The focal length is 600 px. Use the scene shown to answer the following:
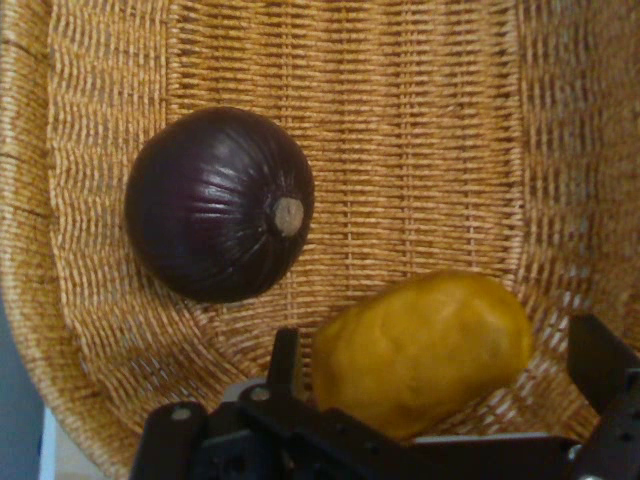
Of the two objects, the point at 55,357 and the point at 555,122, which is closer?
the point at 55,357

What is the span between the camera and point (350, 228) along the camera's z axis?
29.1 cm

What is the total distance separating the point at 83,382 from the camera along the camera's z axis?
245 mm

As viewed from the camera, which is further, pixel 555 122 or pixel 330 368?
pixel 555 122

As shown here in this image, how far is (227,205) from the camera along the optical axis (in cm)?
22.4

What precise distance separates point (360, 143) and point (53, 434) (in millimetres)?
206

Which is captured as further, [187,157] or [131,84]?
[131,84]

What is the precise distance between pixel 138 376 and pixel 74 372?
0.034 metres

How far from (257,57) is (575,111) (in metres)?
0.152

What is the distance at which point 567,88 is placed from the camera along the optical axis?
0.277 m

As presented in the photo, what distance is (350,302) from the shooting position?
28.8 cm

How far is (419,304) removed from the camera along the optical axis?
9.37 inches

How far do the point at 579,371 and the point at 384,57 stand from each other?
0.186m

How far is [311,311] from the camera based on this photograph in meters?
0.290

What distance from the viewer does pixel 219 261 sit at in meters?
0.228

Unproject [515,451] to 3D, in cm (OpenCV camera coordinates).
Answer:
(3.4, 3.8, 10.8)

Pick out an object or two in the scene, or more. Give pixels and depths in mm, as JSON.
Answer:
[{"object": "wicker basket", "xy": [101, 331], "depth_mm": 267}, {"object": "yellow potato", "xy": [425, 345], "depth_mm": 232}]

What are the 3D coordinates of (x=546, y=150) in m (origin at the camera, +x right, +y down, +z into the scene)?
(0.104, -0.041, 0.281)
